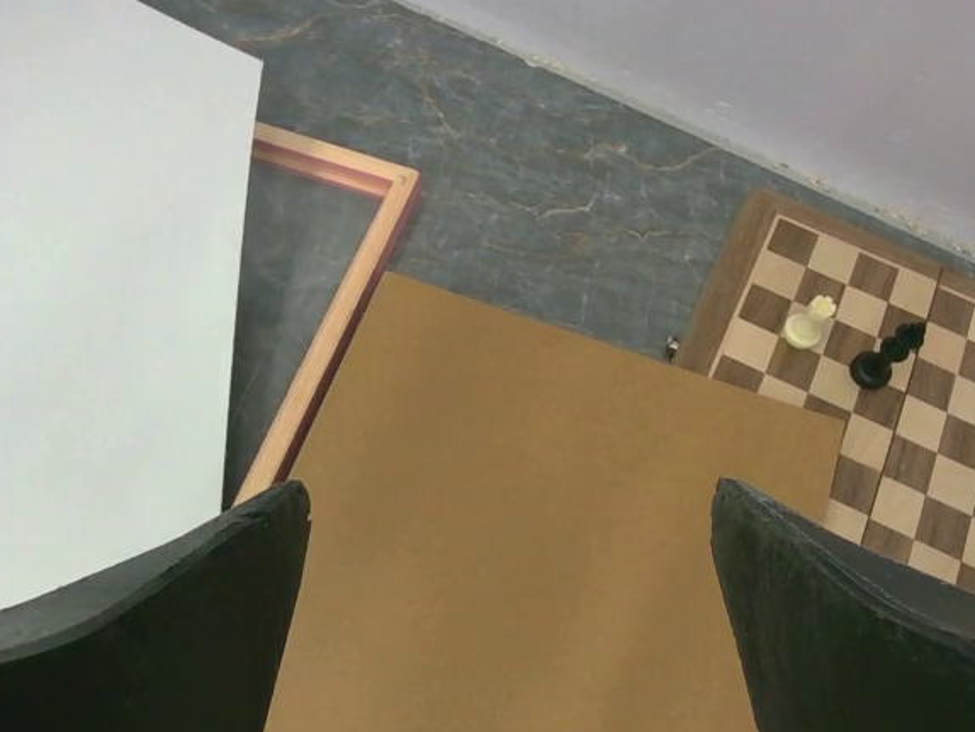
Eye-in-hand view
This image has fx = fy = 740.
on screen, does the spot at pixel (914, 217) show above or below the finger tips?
above
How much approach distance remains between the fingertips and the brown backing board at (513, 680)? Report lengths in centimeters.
6
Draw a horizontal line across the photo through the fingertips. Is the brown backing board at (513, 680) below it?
yes
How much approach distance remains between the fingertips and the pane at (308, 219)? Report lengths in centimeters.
35
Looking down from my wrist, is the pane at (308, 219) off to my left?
yes
